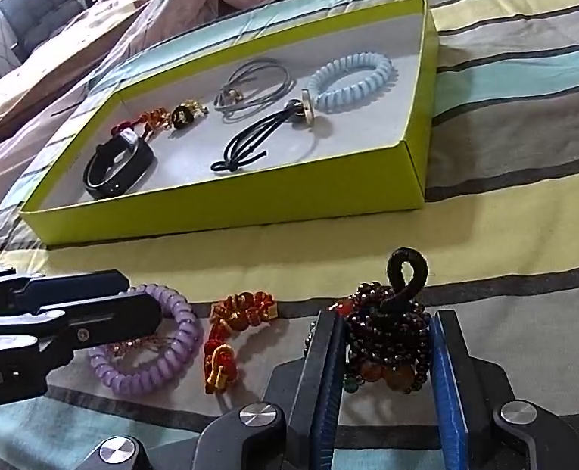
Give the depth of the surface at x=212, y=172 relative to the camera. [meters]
approx. 0.27 m
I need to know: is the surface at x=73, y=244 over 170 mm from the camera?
yep
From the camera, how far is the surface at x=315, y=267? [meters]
approx. 0.19 m
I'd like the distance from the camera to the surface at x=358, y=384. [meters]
approx. 0.13 m
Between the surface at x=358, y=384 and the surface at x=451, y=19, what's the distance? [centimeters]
approx. 26 cm
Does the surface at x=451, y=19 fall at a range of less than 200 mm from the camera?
nope
